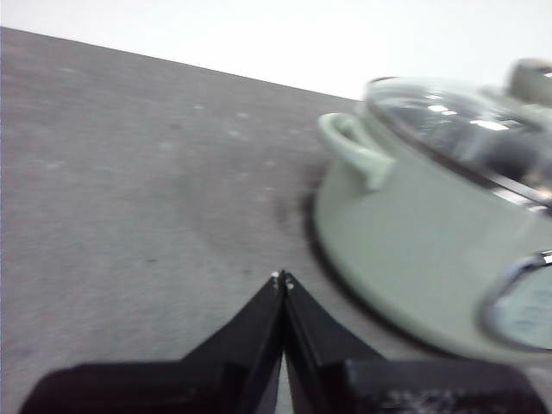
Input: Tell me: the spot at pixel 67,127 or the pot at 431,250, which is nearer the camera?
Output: The pot at 431,250.
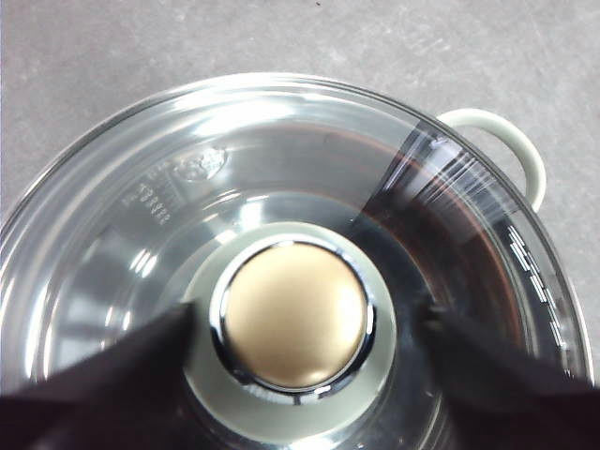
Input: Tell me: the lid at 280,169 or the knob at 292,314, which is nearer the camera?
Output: The knob.
